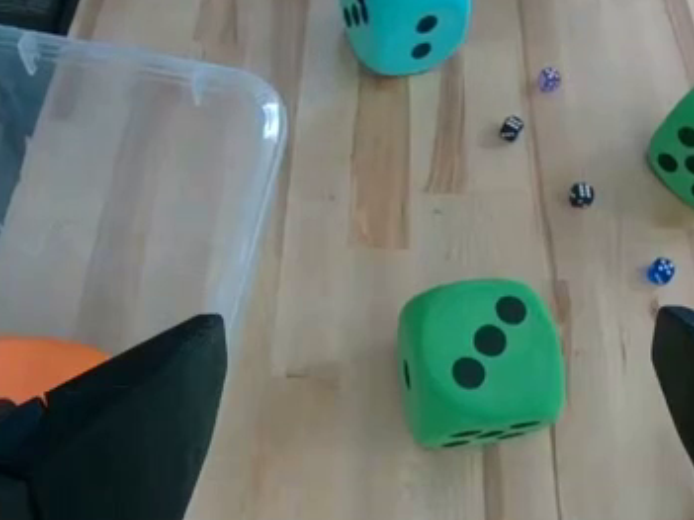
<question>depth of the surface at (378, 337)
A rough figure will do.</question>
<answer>I'd estimate 42 cm.</answer>
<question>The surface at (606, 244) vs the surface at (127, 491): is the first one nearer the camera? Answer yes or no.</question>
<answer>no</answer>
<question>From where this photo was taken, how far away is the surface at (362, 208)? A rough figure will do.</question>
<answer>Maybe 46 cm.</answer>
